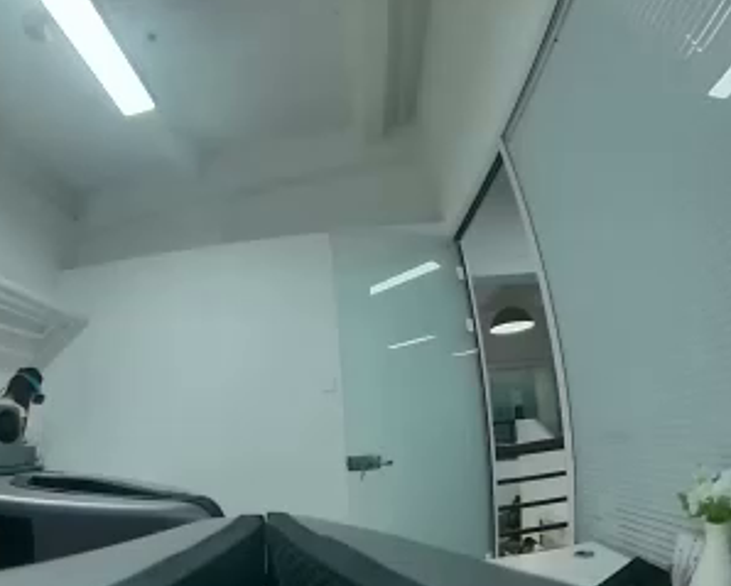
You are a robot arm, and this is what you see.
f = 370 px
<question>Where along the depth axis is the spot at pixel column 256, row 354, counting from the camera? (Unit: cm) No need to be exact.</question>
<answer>221</answer>
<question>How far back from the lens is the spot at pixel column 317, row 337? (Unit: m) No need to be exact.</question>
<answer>2.26</answer>
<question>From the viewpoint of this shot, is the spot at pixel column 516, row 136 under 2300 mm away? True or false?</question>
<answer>True.</answer>
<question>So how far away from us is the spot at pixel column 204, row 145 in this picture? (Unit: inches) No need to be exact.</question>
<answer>107</answer>
